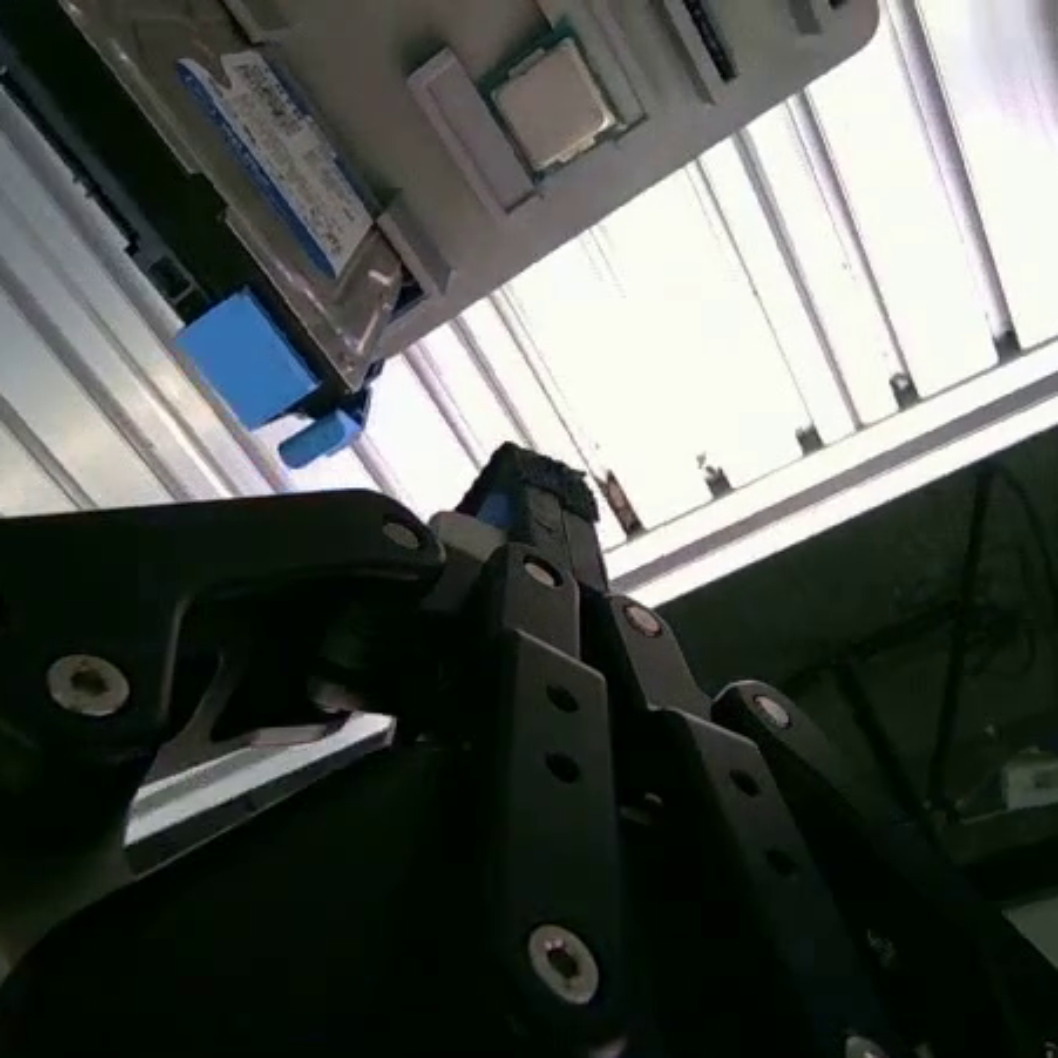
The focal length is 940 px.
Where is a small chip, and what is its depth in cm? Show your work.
Position in the image: (552, 104)
Opposite edges: (528, 63), (581, 152)
Size in the image = √((581 − 528)² + (152 − 63)²) = 104 px
True size ≈ 3.2 cm
Distance from the camera = focal length × true size ÷ size in the image = 940 × 3.2 ÷ 104 = 28.9 cm
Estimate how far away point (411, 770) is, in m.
0.086
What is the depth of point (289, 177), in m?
0.241
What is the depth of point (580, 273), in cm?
34.7
